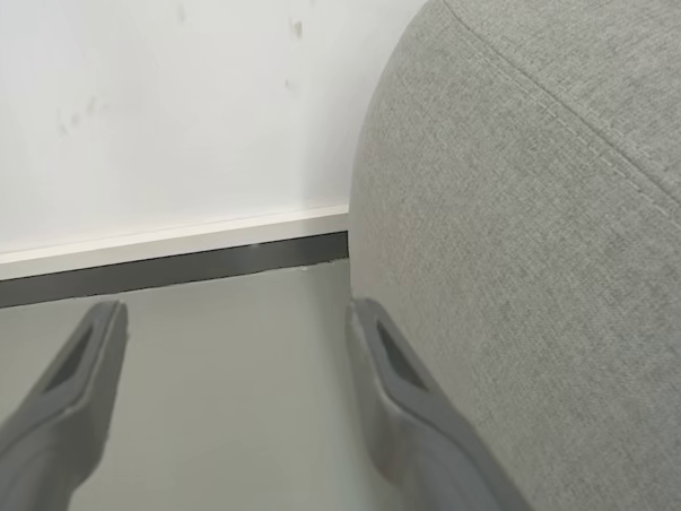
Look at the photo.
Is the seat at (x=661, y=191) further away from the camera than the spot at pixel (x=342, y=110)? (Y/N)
N
